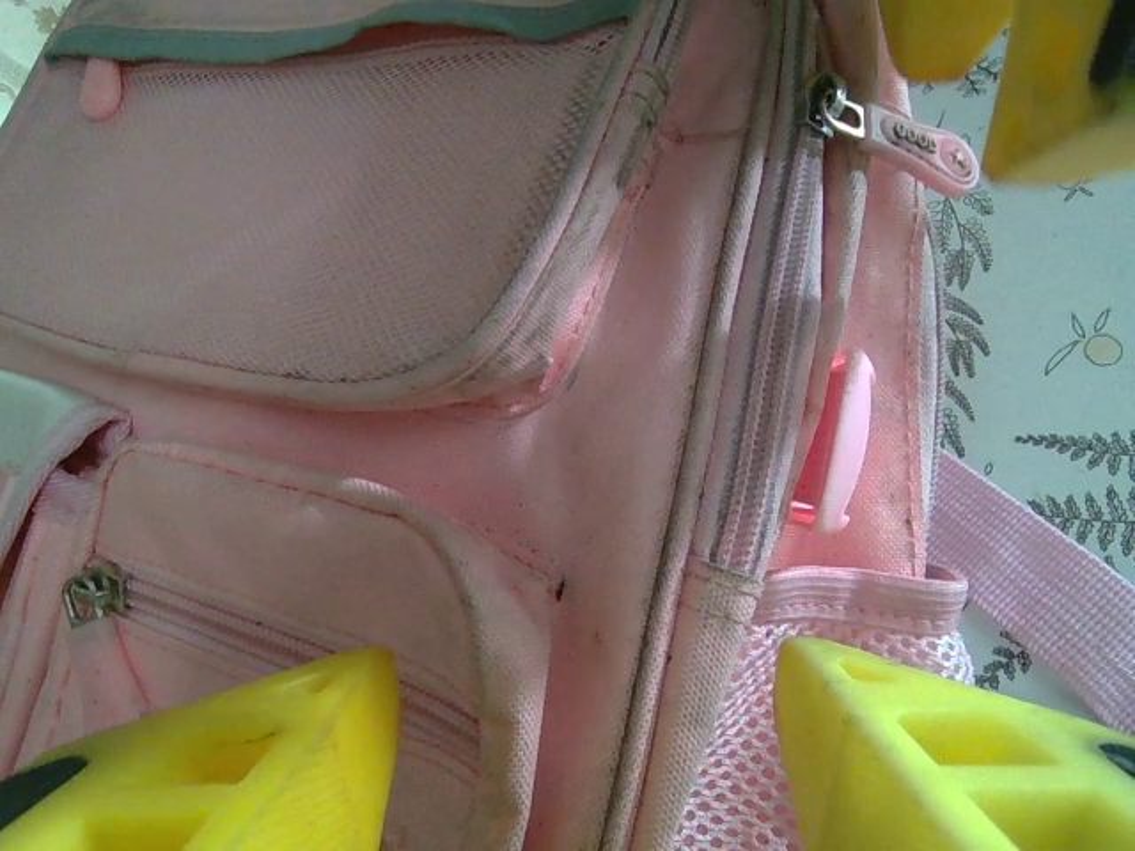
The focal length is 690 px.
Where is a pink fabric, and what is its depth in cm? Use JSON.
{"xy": [1041, 585], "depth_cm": 15.8}
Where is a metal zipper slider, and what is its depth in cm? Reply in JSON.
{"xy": [935, 155], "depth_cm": 13.6}
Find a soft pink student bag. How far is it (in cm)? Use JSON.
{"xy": [486, 341], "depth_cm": 12.3}
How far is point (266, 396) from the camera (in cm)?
14.6
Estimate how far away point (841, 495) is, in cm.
13.2
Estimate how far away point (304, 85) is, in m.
0.17
